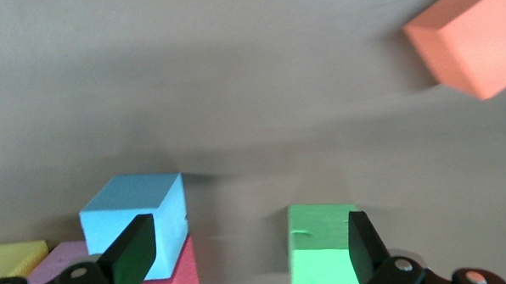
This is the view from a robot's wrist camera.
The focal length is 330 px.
Q1. Comparing the purple block located at (66, 253) with the orange block located at (478, 38), which one lies closer to the fingertips of the gripper?
a: the orange block
b: the purple block
A1. a

Q2. Are the parallel jaws to the left of the blue block located at (129, 195)?
a: No
b: Yes
A2. a

Q3. In the frame, are the gripper jaws left or right of the green cube located at (323, 275)?
a: right
b: left
A3. b

Q4. Approaching the green cube located at (323, 275): gripper down or up in the image?
a: down
b: up
A4. a

Q5. In the direction the gripper is pointing, would moving 140 millimetres leave the fingertips short of the green cube located at (323, 275)?
a: Yes
b: No
A5. b

